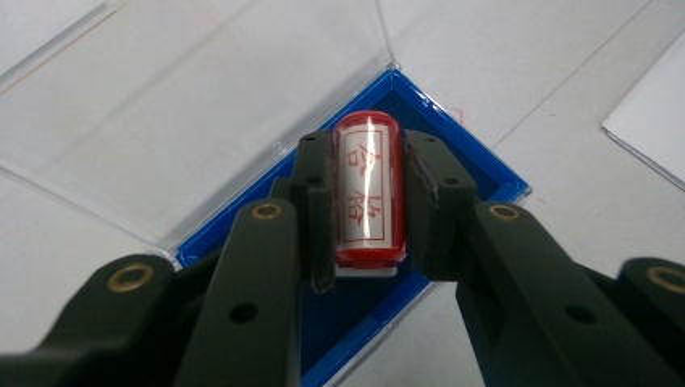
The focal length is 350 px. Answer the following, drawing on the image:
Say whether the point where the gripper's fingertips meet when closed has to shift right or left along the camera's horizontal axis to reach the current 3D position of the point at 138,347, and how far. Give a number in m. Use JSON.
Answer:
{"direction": "left", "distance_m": 0.035}

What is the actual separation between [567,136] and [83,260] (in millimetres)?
244

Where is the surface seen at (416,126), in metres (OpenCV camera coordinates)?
(0.034, -0.031, 0.161)

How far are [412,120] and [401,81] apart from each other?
0.019 m

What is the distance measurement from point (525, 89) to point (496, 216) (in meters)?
0.128

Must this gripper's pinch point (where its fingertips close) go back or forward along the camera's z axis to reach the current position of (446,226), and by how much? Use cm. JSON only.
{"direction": "back", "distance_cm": 2.4}

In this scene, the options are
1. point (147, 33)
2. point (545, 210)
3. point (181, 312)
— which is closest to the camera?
point (181, 312)

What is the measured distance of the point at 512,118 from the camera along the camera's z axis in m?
0.173

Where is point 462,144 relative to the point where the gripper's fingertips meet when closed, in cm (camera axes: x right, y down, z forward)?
(4.8, -1.7, 4.7)

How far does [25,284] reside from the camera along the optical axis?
0.170 metres

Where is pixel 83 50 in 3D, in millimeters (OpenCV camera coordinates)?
(-153, -84, 204)

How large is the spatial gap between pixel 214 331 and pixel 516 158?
15.9 centimetres

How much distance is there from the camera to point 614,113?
167mm

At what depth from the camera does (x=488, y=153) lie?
15.1 cm

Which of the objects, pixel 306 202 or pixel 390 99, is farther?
pixel 390 99

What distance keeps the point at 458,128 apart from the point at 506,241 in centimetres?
9.6

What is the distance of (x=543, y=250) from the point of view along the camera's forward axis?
0.067 metres

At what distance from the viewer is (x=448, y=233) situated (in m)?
0.085

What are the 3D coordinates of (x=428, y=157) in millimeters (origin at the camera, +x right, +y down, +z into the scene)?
(23, -10, 95)

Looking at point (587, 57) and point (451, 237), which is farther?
point (587, 57)

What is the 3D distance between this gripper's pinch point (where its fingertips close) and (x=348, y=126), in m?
0.017

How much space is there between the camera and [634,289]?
61mm

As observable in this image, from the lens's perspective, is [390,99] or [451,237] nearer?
[451,237]

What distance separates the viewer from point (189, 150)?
0.596 ft

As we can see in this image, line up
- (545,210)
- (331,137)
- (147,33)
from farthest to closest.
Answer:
(147,33) > (545,210) > (331,137)

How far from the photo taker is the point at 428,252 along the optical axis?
0.087m

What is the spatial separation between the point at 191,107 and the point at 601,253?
21.2cm
